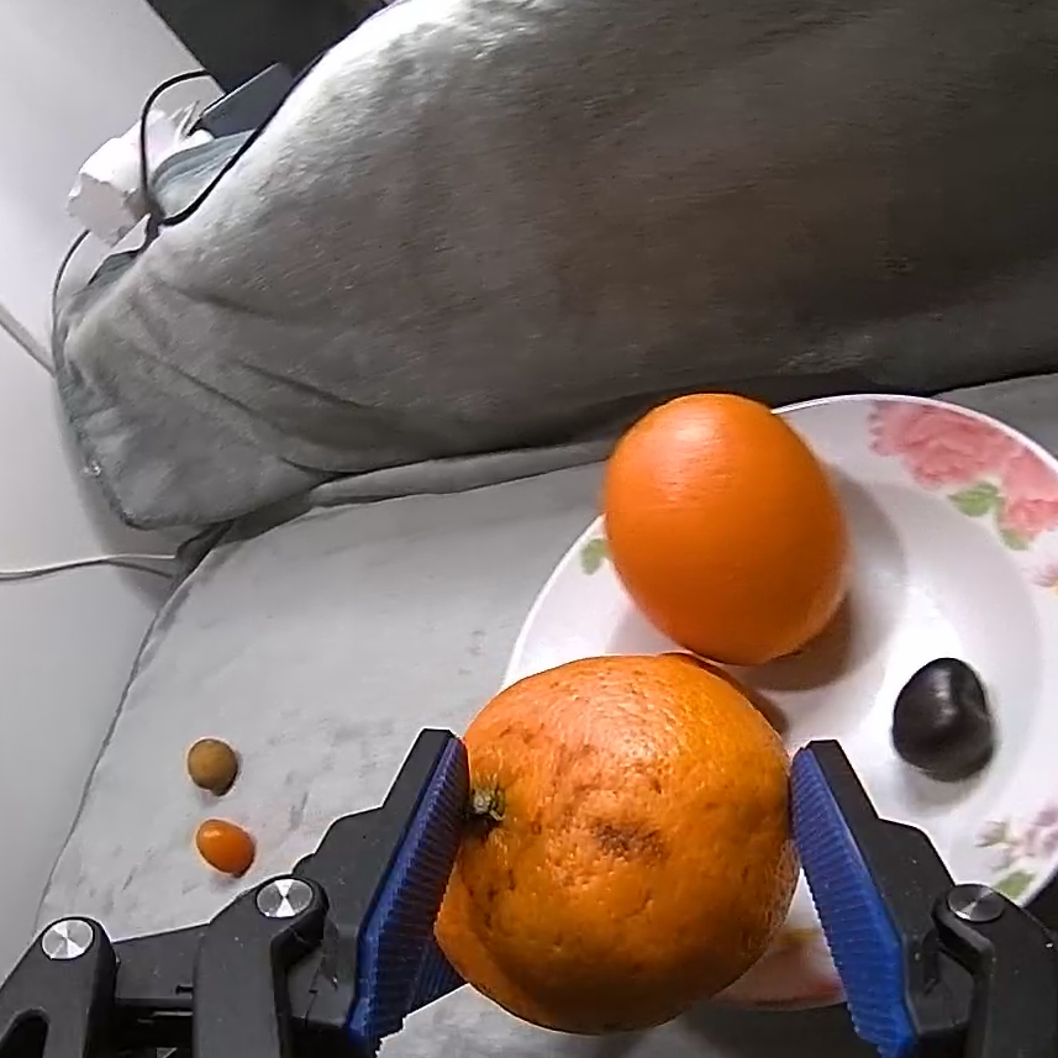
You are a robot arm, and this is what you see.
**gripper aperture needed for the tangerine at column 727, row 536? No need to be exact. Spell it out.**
six centimetres

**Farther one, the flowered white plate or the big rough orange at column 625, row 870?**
the flowered white plate

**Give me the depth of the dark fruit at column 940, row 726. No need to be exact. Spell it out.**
sixteen centimetres

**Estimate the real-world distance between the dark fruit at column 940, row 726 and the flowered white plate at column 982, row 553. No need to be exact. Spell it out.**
five centimetres

